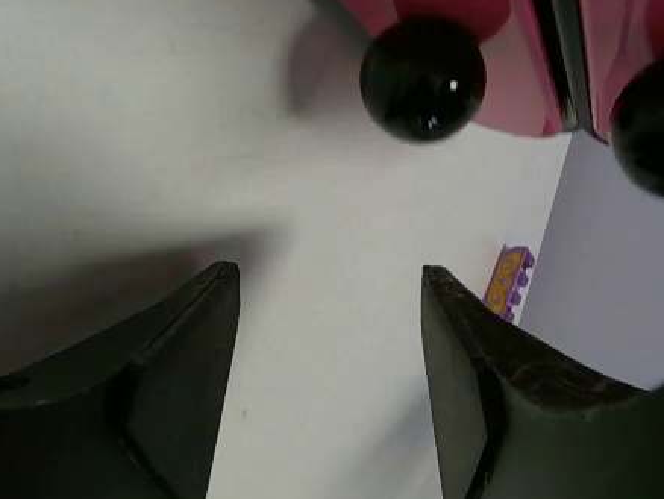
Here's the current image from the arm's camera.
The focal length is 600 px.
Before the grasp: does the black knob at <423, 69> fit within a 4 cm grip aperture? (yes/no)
Yes.
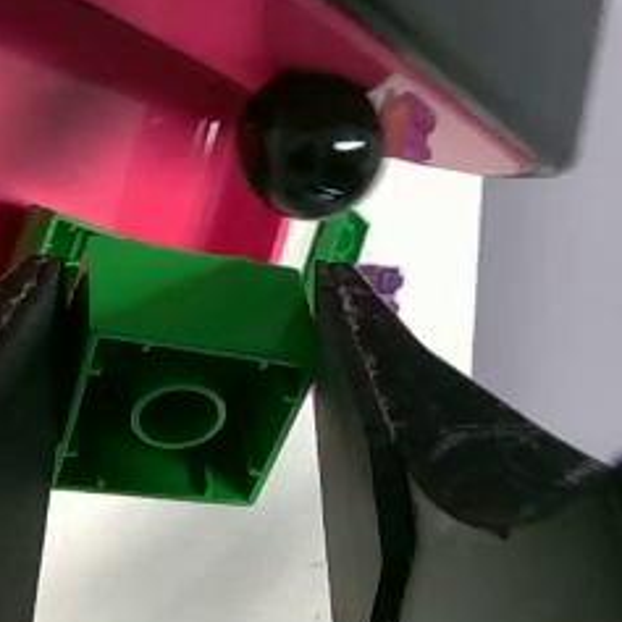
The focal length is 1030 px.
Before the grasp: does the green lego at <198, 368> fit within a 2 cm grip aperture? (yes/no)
No.
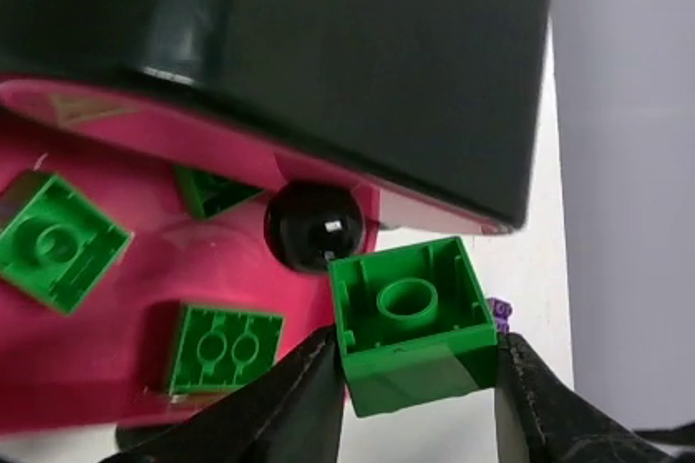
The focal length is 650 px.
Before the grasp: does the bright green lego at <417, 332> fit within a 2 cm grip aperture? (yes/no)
No.
